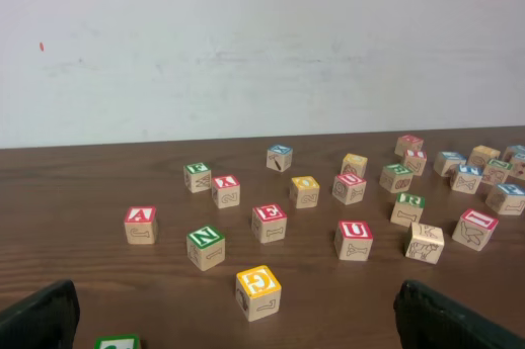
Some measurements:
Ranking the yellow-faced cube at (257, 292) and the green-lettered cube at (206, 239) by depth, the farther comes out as the green-lettered cube.
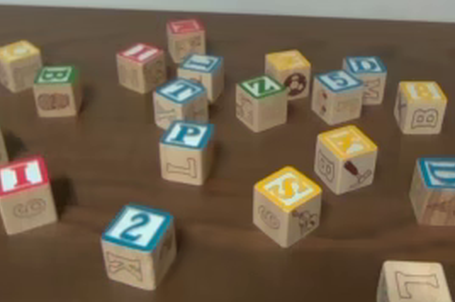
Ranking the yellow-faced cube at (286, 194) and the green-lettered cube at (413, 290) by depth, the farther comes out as the yellow-faced cube.
